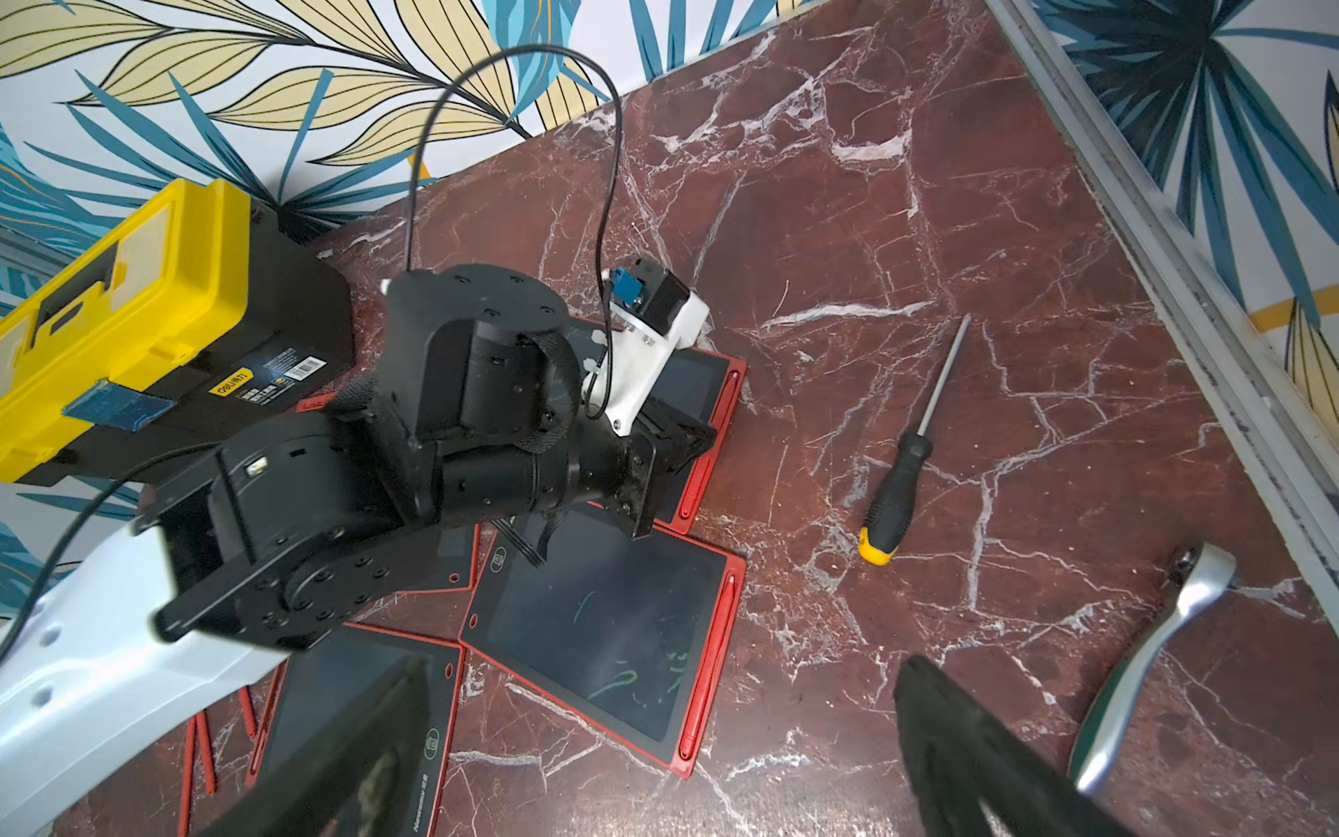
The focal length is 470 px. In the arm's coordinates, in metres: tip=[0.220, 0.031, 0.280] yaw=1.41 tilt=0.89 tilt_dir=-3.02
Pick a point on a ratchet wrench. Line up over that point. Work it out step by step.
Ratchet wrench: at (1144, 666)
Where the gripper would land: (783, 632)
Offset right in the picture ≈ 0.191 m
Offset up in the picture ≈ -0.012 m
Picture right, in the arm's axes = (cos(yaw), sin(yaw)) = (cos(1.41), sin(1.41)) = (0.160, 0.987)
Picture up, in the arm's axes = (-sin(yaw), cos(yaw)) = (-0.987, 0.160)
Move = offset right * picture right + offset up * picture up = 0.191 * (0.160, 0.987) + (-0.012) * (-0.987, 0.160) = (0.042, 0.187) m
Goal = tip + move = (0.220, 0.031) + (0.042, 0.187) = (0.262, 0.218) m
Distance to move = sqrt(0.042^2 + 0.187^2) = 0.192 m
Already lined up (within 0.02 m)? 0.192 >= 0.02, so no
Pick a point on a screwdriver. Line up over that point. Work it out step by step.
Screwdriver: at (898, 478)
Where the gripper would land: (783, 632)
Offset right in the picture ≈ 0.086 m
Offset up in the picture ≈ 0.092 m
Picture right, in the arm's axes = (cos(yaw), sin(yaw)) = (cos(1.41), sin(1.41)) = (0.160, 0.987)
Picture up, in the arm's axes = (-sin(yaw), cos(yaw)) = (-0.987, 0.160)
Move = offset right * picture right + offset up * picture up = 0.086 * (0.160, 0.987) + 0.092 * (-0.987, 0.160) = (-0.077, 0.100) m
Goal = tip + move = (0.220, 0.031) + (-0.077, 0.100) = (0.143, 0.131) m
Distance to move = sqrt((-0.077)^2 + 0.100^2) = 0.126 m
Already lined up (within 0.02 m)? 0.126 >= 0.02, so no
